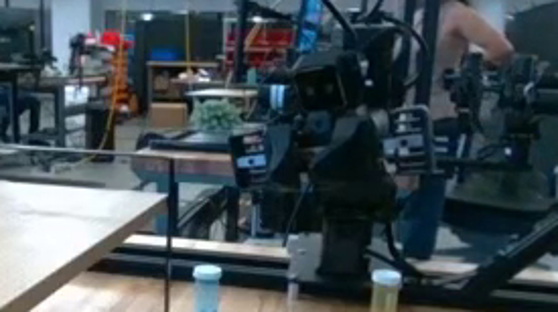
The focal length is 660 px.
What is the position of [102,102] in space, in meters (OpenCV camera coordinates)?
(-1.092, -0.334, 4.018)

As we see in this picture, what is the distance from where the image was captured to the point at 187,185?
194.8 cm

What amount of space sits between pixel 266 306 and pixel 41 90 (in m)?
3.598

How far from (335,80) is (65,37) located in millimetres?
4024

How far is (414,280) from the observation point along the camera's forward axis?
75.4cm

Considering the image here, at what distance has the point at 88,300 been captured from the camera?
68.5cm

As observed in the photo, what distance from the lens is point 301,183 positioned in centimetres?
67.5

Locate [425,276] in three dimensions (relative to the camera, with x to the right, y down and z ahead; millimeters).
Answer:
(161, 137, 759)

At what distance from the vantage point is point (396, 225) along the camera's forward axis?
0.794 m

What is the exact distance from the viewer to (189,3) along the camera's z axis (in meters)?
4.386

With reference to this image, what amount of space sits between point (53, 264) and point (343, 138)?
0.335 metres

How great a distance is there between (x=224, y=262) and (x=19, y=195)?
1.143 feet

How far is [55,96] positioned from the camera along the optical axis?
3.955m

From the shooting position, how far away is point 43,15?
408.6 centimetres

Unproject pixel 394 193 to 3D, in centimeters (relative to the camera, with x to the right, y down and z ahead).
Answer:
(11.4, 4.0, 69.3)

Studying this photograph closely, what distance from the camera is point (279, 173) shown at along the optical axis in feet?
2.172
